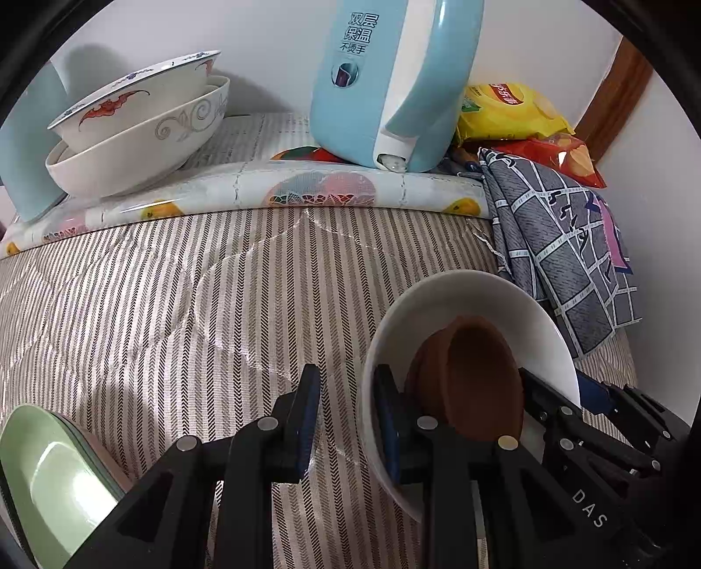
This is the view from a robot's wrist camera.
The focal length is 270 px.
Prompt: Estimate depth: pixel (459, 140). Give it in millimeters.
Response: Somewhere near 236 mm.

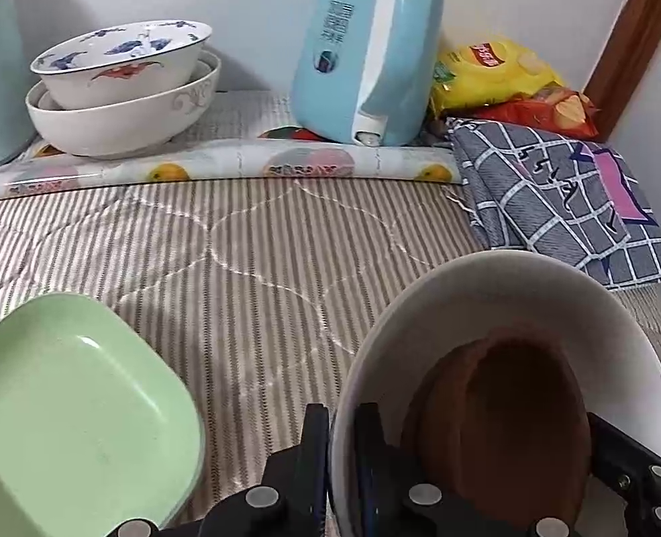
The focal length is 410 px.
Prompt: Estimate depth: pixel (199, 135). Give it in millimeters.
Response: Somewhere near 395 mm.

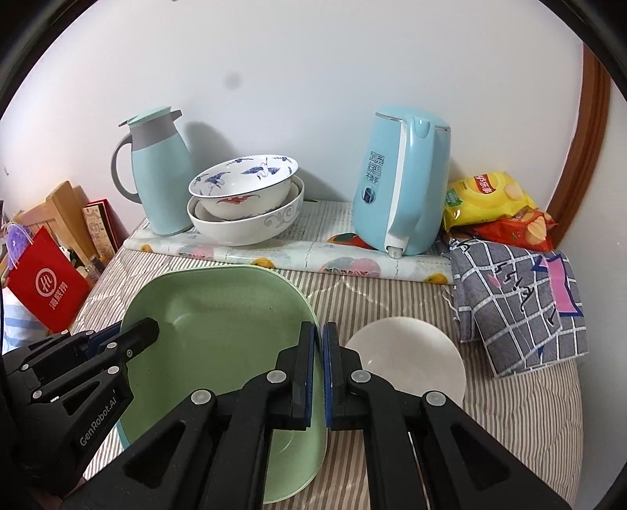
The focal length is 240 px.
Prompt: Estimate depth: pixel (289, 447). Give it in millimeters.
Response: Somewhere near 110 mm.

